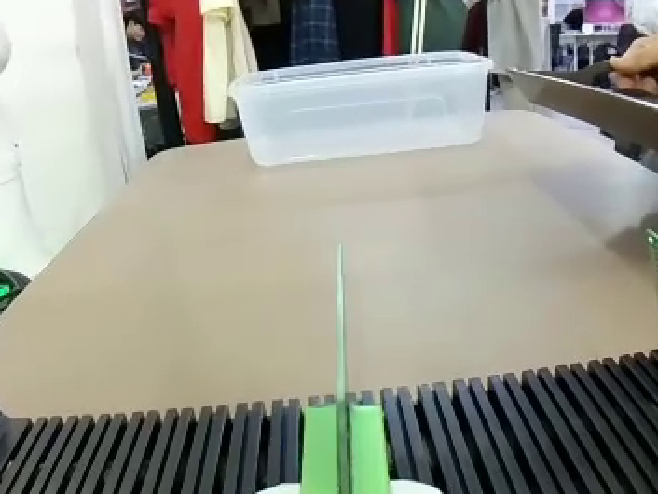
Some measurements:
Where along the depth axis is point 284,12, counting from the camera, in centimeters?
I'd say 190.8 cm.
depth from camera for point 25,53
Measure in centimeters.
Close to 179.4 cm.
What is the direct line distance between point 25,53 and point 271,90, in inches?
I'd say 54.3 in.
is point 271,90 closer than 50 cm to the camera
no
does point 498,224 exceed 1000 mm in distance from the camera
no
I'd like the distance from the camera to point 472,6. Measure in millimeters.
Maybe 3086 mm.
